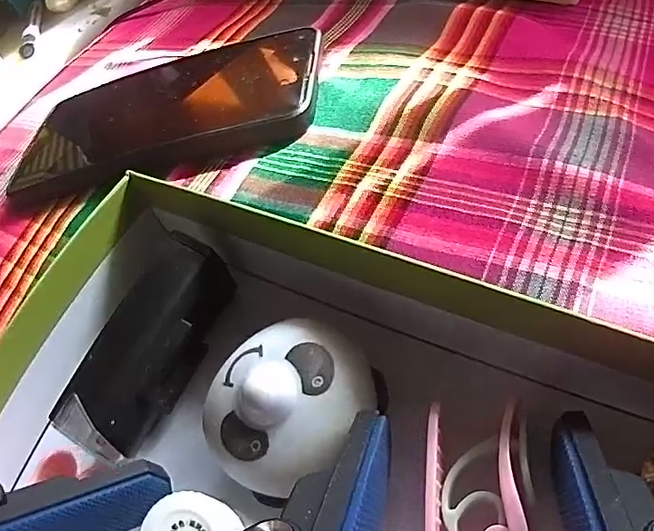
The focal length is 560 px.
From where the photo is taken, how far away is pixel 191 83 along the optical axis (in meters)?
0.244

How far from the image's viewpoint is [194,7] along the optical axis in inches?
13.20

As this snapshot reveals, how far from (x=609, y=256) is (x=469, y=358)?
54 millimetres

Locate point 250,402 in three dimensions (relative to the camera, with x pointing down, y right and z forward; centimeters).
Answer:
(3.0, -1.8, 12.3)

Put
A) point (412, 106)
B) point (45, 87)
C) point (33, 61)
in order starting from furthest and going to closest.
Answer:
point (33, 61) > point (45, 87) > point (412, 106)

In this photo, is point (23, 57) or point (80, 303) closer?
point (80, 303)

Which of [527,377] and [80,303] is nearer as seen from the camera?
[527,377]

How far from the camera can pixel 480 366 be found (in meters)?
0.133

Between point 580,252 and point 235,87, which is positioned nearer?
point 580,252

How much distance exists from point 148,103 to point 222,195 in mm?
77

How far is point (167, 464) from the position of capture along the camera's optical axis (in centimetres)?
14.5

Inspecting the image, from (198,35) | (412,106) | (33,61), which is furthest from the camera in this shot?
(33,61)

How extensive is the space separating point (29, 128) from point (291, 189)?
8.16 inches

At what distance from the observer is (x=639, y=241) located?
146 millimetres

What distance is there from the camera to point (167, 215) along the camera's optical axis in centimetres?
17.2

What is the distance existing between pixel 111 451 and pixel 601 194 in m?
0.162

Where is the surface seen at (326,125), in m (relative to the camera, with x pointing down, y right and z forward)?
(-0.054, -0.002, 0.213)

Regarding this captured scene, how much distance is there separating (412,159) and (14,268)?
0.584 ft

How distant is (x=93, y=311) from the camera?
0.171 meters

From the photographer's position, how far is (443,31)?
239 mm

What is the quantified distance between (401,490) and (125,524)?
0.069 meters

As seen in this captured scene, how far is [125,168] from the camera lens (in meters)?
0.227

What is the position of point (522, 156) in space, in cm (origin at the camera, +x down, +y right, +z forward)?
(-3.7, 6.4, 17.6)
